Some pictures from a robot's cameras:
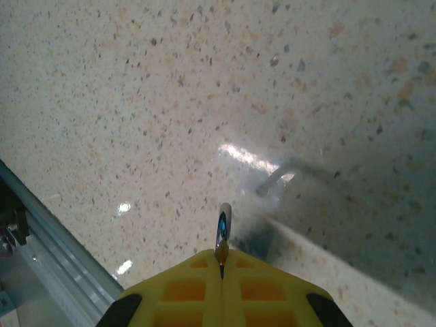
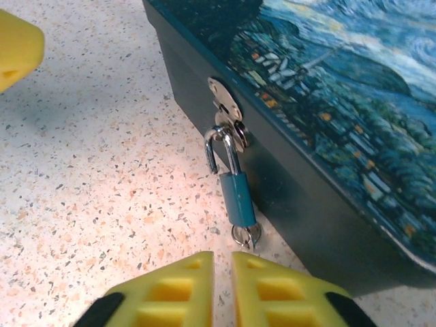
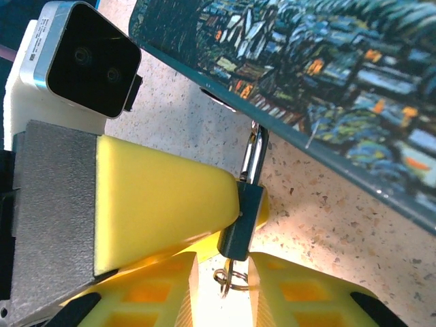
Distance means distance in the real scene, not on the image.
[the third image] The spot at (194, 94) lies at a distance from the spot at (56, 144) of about 15 centimetres.
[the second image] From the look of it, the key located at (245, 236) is 13 centimetres from the camera.
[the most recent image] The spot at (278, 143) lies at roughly 15 centimetres from the camera.
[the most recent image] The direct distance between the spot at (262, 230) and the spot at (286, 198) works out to 2 centimetres.
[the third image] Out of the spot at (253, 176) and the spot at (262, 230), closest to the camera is the spot at (253, 176).
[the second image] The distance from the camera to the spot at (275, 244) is 14 centimetres.
